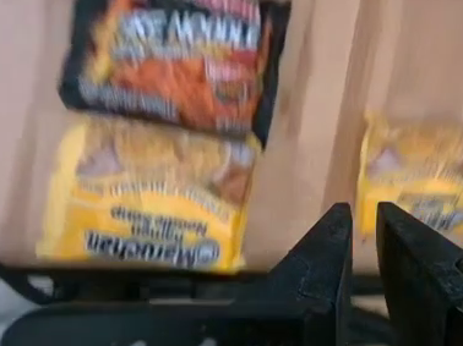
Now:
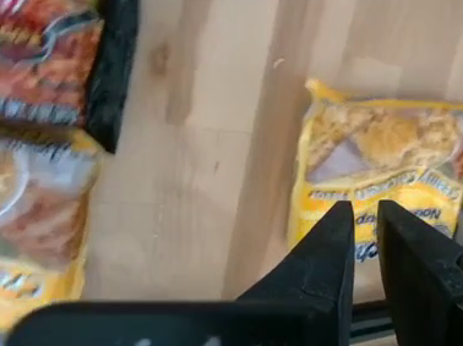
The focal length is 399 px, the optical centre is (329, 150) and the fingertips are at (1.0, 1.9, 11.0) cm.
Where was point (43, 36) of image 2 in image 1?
[242, 91]
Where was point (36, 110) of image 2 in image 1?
[235, 126]
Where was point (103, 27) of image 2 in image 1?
[263, 88]
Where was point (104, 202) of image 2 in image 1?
[257, 180]
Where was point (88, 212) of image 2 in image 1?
[251, 182]
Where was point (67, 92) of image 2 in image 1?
[248, 118]
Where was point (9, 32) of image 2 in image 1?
[230, 89]
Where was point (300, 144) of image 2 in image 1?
[361, 150]
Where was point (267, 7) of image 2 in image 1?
[341, 72]
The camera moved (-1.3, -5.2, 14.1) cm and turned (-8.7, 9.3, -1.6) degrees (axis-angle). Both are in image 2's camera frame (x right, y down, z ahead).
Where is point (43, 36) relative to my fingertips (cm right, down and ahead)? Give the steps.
Same point in image 1: (242, 91)
Lens distortion: small
Corrected for the turn = (242, 91) rotated by (8.7, -9.3, 1.6) degrees = (169, 19)
Parallax in x = 169 − 43 = 126 px
Pixels from centre = 169 − 329 = -160 px
Depth = (focal length × move right − pixels from centre × move ahead) ÷ parallax = (399 × (-1.3) − (-160) × 14.1) ÷ 126 = (-518.7 − (-2256)) ÷ 126 = 1737.3 ÷ 126 = 13.8 cm
Right of the camera ≈ -10.1 cm
Down from the camera ≈ -4.0 cm
Offset = (right, down, depth) − fingertips = (-10.1, -4.0, 13.8) − (1.0, 1.9, 11.0) = (-11.1, -5.9, 2.8) cm
Between the fingers? no
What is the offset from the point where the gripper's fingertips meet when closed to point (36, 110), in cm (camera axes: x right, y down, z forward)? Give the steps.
Same point in image 1: (235, 126)
Lens distortion: small
Corrected for the turn = (235, 126) rotated by (8.7, -9.3, 1.6) degrees = (162, 57)
Parallax in x = 162 − 36 = 126 px
Pixels from centre = 162 − 329 = -167 px
Depth = (focal length × move right − pixels from centre × move ahead) ÷ parallax = (399 × (-1.3) − (-167) × 14.1) ÷ 126 = (-518.7 − (-2354.7)) ÷ 126 = 1836 ÷ 126 = 14.6 cm
Right of the camera ≈ -10.9 cm
Down from the camera ≈ -1.5 cm
Offset = (right, down, depth) − fingertips = (-10.9, -1.5, 14.6) − (1.0, 1.9, 11.0) = (-11.9, -3.4, 3.6) cm
Between the fingers? no
